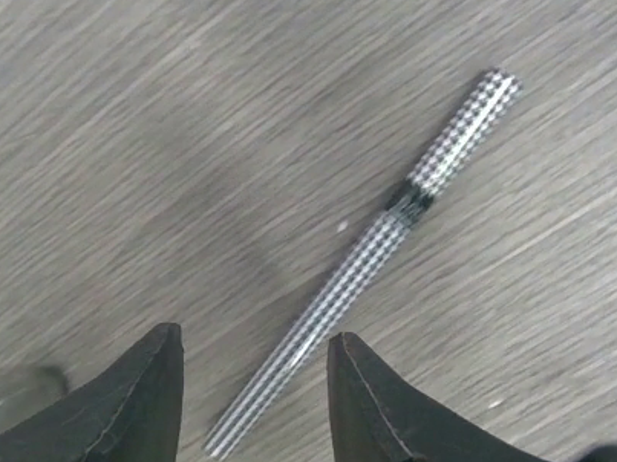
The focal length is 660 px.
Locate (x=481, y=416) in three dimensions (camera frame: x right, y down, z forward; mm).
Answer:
(48, 51, 183)

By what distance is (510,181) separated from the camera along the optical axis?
179mm

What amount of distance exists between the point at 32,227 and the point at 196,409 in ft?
0.239

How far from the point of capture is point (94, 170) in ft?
0.623

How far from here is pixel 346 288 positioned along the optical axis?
184 millimetres

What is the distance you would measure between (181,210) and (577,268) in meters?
0.109

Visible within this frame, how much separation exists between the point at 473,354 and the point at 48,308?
0.408ft

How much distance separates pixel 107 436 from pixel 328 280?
10.8 cm

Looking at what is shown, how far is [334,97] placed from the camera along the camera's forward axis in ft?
0.598

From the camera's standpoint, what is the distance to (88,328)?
0.193 metres

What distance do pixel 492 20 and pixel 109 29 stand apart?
0.342 ft

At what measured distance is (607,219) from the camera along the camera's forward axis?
0.581 ft

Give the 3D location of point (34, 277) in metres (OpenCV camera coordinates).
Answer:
(-0.082, 0.014, 0.193)

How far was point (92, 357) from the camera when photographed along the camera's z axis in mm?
193

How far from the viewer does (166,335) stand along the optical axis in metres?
0.136

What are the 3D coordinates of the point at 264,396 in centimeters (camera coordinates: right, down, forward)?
(-1.3, 4.8, 18.9)

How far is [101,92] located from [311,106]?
0.060 meters

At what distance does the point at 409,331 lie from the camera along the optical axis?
0.603 ft
